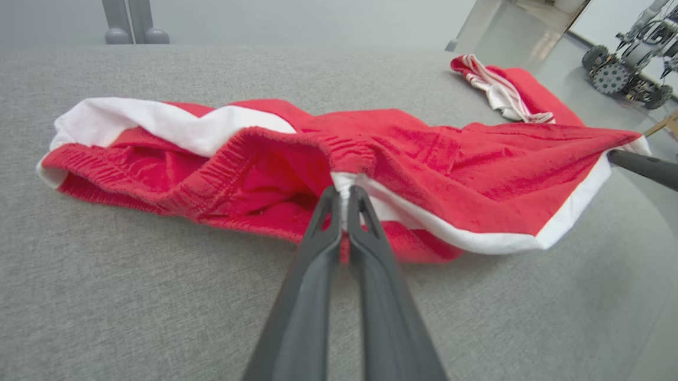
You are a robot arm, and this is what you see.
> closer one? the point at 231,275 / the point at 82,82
point at 231,275
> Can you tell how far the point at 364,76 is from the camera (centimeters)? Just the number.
35.0
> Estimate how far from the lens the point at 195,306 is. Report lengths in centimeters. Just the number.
14.6
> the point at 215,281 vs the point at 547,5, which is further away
point at 547,5
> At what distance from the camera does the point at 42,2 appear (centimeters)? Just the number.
41.7
